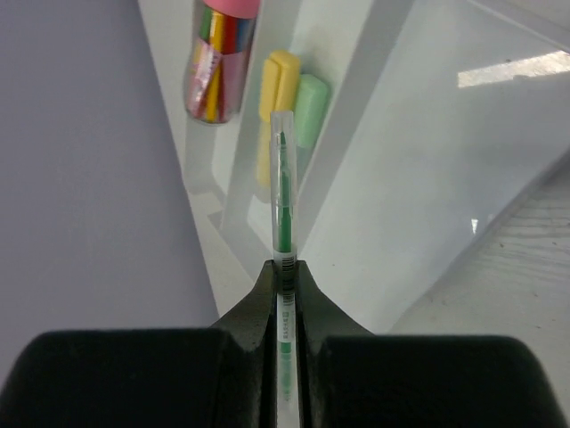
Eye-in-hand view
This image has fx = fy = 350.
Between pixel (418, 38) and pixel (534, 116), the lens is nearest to pixel (534, 116).
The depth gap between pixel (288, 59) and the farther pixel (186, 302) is 0.35 meters.
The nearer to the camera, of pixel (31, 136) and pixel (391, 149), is pixel (391, 149).
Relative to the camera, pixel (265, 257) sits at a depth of 0.35 meters.
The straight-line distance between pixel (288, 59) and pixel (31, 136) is 0.37 meters.
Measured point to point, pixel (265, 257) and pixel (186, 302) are 0.27 meters apart.
